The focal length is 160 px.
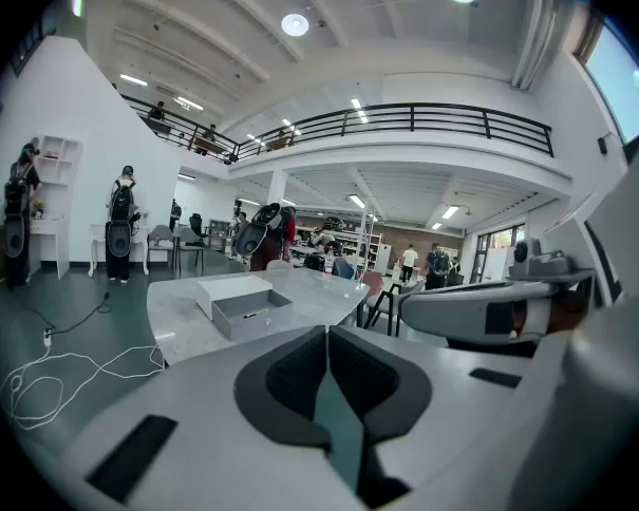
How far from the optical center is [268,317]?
45.0 centimetres

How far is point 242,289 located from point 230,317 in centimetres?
10.9

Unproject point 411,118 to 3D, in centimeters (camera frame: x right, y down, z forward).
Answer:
(151.9, -227.8, 190.4)

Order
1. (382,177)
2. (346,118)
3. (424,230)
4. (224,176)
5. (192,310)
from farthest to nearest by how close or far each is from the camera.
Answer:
1. (424,230)
2. (224,176)
3. (382,177)
4. (346,118)
5. (192,310)

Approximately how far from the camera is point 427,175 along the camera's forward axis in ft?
8.386

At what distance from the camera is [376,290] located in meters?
3.127

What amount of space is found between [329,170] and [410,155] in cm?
198.0

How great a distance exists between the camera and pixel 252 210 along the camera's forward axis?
216.23 inches

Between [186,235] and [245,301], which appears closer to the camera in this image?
[245,301]

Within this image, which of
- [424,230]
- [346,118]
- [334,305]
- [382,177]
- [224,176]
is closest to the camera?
[334,305]

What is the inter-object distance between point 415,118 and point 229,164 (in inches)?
201.83

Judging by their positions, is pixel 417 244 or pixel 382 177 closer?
pixel 382 177

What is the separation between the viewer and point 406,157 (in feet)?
6.173

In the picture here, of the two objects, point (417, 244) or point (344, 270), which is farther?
point (417, 244)

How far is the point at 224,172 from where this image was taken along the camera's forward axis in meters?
4.093

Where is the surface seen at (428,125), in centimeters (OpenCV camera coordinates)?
(177.4, -213.6, 182.6)

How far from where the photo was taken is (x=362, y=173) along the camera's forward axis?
3266 mm

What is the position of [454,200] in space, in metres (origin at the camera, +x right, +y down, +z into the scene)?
(3.272, -1.326, 3.020)

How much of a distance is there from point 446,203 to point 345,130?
306.7cm

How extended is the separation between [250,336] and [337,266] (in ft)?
4.981

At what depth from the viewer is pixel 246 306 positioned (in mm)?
539

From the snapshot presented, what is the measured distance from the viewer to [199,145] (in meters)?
3.340

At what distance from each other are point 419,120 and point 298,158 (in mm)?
2335
